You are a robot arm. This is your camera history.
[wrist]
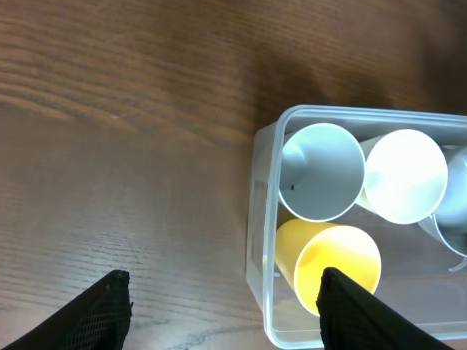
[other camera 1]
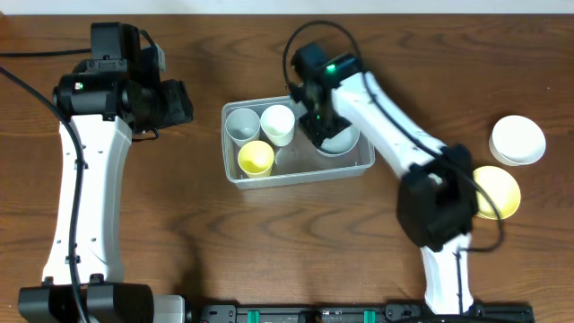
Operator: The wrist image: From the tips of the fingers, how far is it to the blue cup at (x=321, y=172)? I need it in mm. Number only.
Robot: 240
